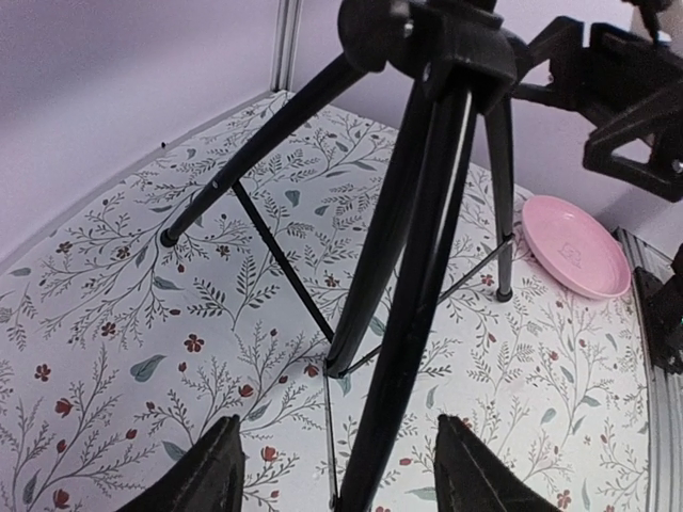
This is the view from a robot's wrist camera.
(1) How far is pixel (544, 114) from me, looking through this camera in millimeters?
Solution: 514
(2) Camera distance of pixel (161, 310) in millimeters?
Solution: 295
(3) Which object lies further away from the lens, the stand leg at pixel (411, 277) or pixel (542, 316)? Not visible? Then just say "N/A".
Solution: pixel (542, 316)
